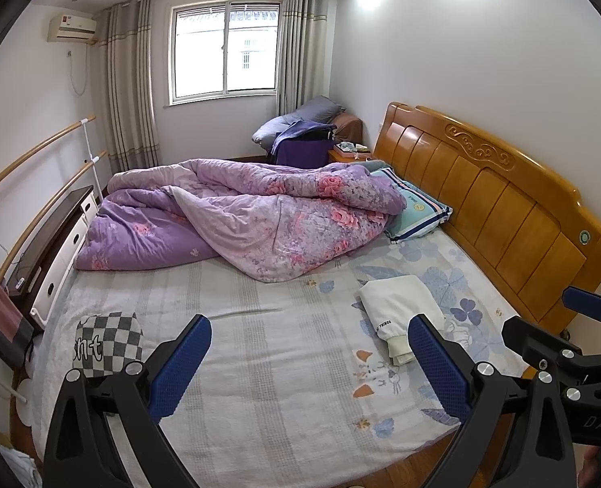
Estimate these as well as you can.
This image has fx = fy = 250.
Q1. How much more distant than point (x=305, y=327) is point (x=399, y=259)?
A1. 0.259 meters

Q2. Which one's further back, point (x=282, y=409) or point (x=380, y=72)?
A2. point (x=380, y=72)

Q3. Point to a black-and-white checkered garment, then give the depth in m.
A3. (x=108, y=342), 0.521 meters

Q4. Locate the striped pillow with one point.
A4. (x=419, y=209)

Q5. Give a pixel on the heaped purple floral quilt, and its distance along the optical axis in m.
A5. (x=249, y=213), 1.002 meters

